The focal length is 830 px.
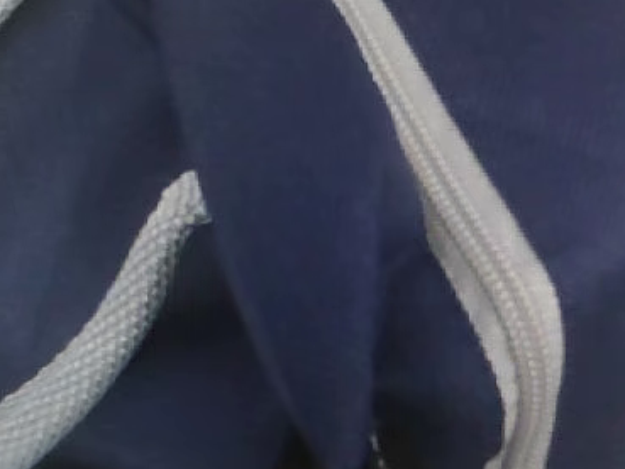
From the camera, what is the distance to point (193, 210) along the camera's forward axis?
12.2 centimetres

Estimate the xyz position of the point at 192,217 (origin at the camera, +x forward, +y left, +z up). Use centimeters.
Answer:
(12.2, 1.7, 0.2)

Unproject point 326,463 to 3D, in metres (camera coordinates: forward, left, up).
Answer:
(0.101, -0.002, -0.028)

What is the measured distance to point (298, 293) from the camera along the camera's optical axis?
0.359 feet

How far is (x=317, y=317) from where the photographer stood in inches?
4.25

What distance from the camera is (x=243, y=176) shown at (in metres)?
0.11

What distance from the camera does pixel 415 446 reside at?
12.0 cm

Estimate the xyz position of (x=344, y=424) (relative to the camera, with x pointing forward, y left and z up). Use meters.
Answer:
(0.104, -0.004, -0.024)

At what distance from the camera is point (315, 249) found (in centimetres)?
11.0

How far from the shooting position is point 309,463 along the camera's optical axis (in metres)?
0.10

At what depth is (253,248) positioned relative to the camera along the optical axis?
112 millimetres

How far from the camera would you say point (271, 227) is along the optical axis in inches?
4.41
